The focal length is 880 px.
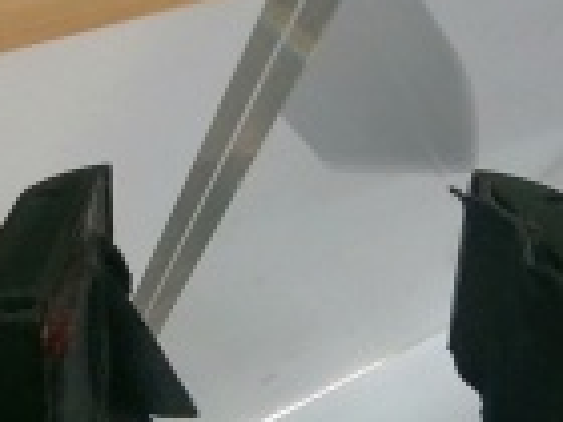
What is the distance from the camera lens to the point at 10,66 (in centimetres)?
28.7

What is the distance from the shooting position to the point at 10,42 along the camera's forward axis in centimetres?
33.4

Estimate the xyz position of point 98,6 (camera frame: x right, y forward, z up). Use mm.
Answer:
(-78, 365, 87)

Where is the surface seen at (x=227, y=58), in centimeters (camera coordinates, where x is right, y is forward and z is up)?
(-2.0, 31.1, 5.4)

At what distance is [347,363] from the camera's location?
8.06 inches

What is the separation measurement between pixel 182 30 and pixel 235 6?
2.9cm

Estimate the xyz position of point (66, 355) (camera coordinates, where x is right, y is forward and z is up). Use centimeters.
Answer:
(-1.9, 7.7, -1.3)

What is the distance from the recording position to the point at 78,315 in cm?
8.3

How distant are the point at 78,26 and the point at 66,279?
0.287 m

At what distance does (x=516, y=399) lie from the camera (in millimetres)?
92

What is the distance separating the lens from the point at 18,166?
0.813ft

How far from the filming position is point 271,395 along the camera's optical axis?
19.3 centimetres

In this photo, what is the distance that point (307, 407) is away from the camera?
0.655 feet

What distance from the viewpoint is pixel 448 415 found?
0.671 ft
